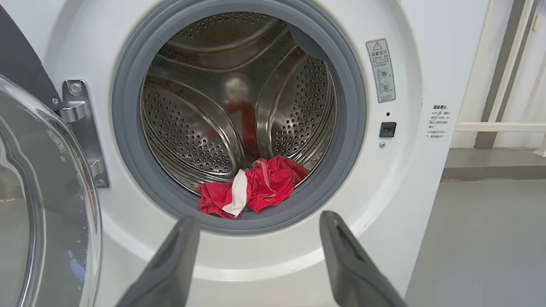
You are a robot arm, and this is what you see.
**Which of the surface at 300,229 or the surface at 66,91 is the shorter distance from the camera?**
The surface at 66,91

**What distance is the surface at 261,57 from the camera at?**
664 millimetres

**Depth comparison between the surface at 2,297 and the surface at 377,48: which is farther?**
The surface at 377,48

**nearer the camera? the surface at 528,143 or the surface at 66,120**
The surface at 66,120

